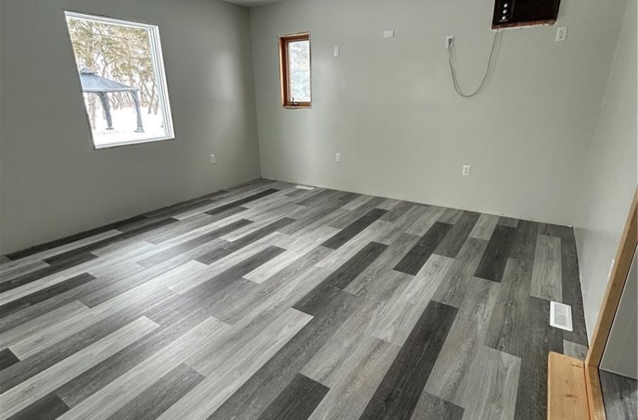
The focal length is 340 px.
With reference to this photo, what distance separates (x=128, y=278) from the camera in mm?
2512

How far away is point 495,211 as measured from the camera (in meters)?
3.66

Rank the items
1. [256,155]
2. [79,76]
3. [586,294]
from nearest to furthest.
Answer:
[586,294] < [79,76] < [256,155]

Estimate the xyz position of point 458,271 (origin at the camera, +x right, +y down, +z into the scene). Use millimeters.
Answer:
(1029, 458, 2523)

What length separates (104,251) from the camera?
296 cm

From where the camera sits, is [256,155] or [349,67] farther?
[256,155]

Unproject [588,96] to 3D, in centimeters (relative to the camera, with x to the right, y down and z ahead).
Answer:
(235, -99, 298)

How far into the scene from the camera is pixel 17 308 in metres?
2.17

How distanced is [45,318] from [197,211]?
1.99 m

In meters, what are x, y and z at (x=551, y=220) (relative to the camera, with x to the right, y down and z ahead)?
(2.31, 0.11, 3.40)

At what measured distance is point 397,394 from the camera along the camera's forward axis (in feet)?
4.99

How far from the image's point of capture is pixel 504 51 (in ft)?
10.6

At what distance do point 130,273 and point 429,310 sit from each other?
2.16 meters

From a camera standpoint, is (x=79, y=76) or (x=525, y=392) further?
(x=79, y=76)

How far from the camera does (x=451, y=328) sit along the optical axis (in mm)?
1932

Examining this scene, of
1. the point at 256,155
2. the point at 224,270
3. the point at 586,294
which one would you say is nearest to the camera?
the point at 586,294

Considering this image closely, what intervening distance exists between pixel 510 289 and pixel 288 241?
1783 mm

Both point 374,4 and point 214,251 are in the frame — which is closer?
point 214,251

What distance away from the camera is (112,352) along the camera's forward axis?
1.79 metres

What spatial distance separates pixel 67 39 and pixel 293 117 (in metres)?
2.58

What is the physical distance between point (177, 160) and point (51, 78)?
1.44 meters

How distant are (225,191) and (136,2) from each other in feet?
7.56

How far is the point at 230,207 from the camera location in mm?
4066
